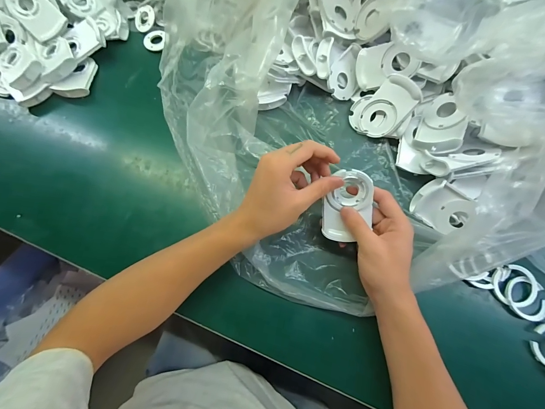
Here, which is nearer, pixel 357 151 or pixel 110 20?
pixel 357 151

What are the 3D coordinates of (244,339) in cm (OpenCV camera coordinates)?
(-3.5, 16.9, 32.6)

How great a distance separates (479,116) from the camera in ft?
1.085

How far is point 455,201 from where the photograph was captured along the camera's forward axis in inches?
13.10

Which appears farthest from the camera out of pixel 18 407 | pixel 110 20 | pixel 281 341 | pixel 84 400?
pixel 110 20

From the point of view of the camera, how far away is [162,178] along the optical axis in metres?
0.382

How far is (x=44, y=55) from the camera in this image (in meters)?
0.431

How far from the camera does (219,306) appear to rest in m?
0.331

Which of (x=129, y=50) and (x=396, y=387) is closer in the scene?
(x=396, y=387)

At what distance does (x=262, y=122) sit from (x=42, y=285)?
118.0cm

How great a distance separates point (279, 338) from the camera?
1.075 ft

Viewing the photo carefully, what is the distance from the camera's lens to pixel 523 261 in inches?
13.38

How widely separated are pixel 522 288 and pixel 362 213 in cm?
23.8

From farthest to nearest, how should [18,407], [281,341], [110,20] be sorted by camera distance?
1. [110,20]
2. [281,341]
3. [18,407]

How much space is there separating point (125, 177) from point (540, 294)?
0.584 meters

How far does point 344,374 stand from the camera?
305mm

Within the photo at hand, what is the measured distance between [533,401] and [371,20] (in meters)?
0.522

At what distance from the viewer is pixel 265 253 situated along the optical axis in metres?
0.335

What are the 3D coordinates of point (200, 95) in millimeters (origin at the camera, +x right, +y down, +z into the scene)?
(-94, -143, 342)

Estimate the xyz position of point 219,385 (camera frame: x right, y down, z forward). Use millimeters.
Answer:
(-86, 295, 424)

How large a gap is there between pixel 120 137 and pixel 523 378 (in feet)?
2.069

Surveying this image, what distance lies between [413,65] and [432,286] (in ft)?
0.973

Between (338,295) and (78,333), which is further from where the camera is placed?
(338,295)
